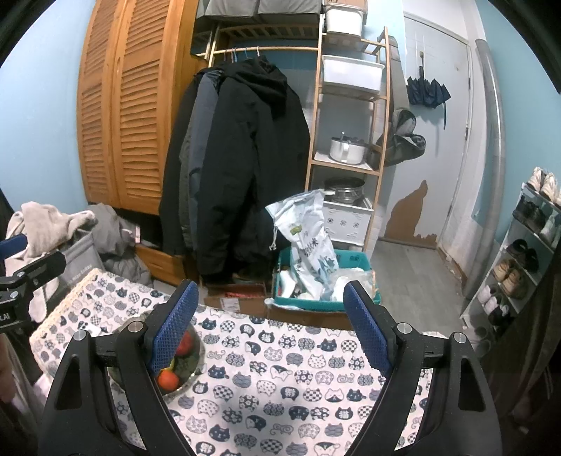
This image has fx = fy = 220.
How far is the spot at pixel (x=396, y=229) away from the white sack at (x=309, y=242)? They're about 131.2 cm apart.
Find the distance between the white sack at (x=309, y=242) and the camera. 70.6 cm, roughly.
40 cm: is the spot at pixel (x=233, y=92) farther than that from the camera? Yep.
As seen in the photo, which lies farther from the camera: the spot at pixel (x=146, y=297) or the spot at pixel (x=396, y=229)? I'd go with the spot at pixel (x=396, y=229).
Please compute the straight-line distance between the spot at pixel (x=146, y=297) and the spot at pixel (x=387, y=278). Somewhere around 138.0 cm.
Depth reading at the spot at pixel (x=378, y=74)? Estimated at 55.3 cm.
